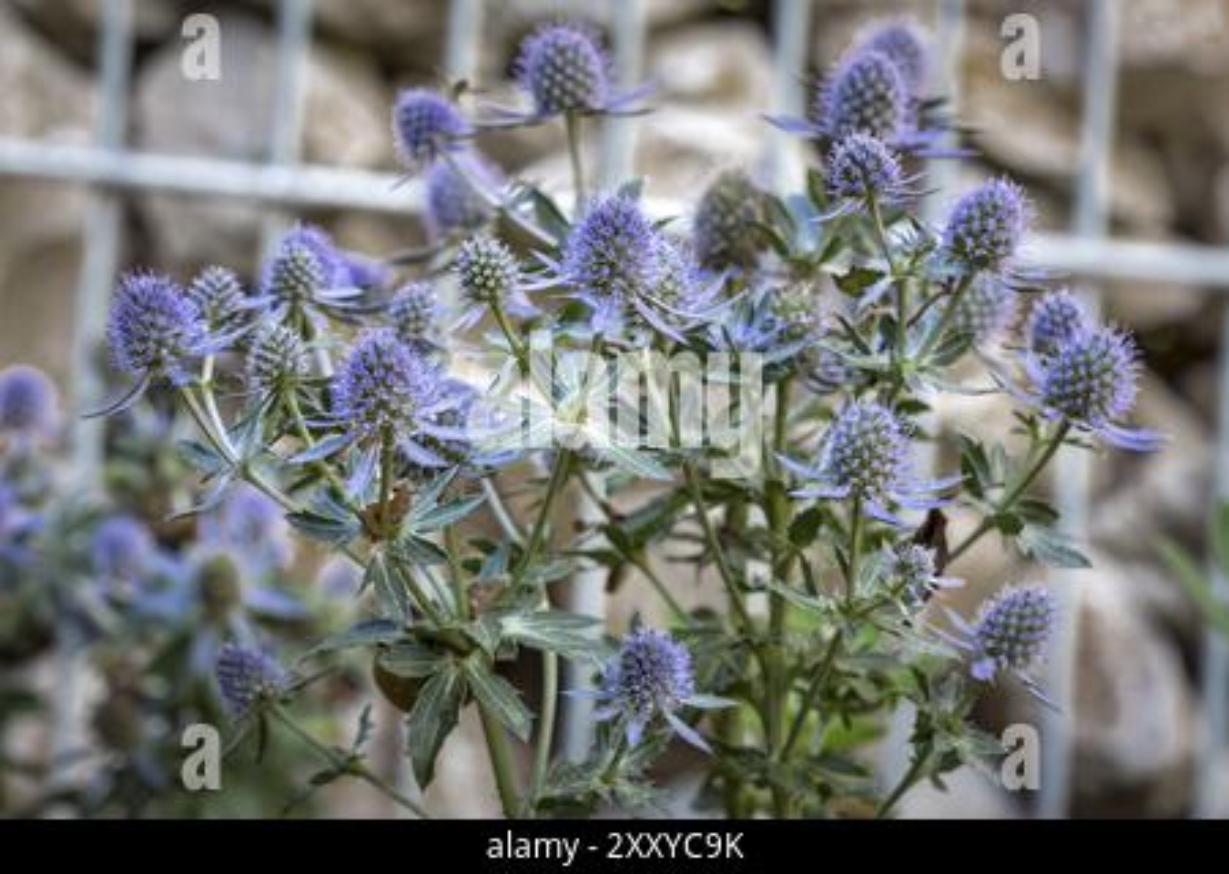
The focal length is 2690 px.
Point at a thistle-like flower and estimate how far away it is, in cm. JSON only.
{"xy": [869, 465], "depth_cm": 90.8}
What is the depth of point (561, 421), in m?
0.911
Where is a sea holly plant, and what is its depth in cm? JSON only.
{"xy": [667, 449], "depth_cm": 91.6}
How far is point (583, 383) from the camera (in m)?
0.919
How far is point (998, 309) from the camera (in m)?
1.028
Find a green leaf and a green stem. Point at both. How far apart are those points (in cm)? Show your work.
Green leaf: at (435, 719), depth ≈ 90.7 cm
Green stem: at (350, 766), depth ≈ 99.6 cm
Difference in the image plane ≈ 4.6 cm
Depth difference = 99.6 − 90.7 = 8.9 cm
Total distance = √(difference in the image plane² + depth difference²) = √(4.6² + 8.9²) = 10.0 cm
